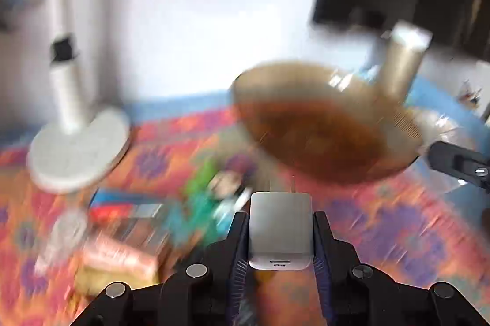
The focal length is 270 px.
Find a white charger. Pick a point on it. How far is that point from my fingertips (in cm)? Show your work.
Where the fingertips would meet: pixel (277, 220), depth ≈ 13.1 cm
White charger: pixel (280, 216), depth ≈ 11.2 cm
Forward = object depth − fingertip depth = 11.2 − 13.1 = -1.9 cm
Right of the fingertips ≈ 0.1 cm
Down from the fingertips ≈ -0.6 cm
Straight-line distance = √(forward² + right² + down²) = √((-1.9)² + 0.1² + (-0.6)²) = 2.0 cm
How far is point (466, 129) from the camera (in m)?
0.455
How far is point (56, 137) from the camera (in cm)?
26.2
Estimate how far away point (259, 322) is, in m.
0.179
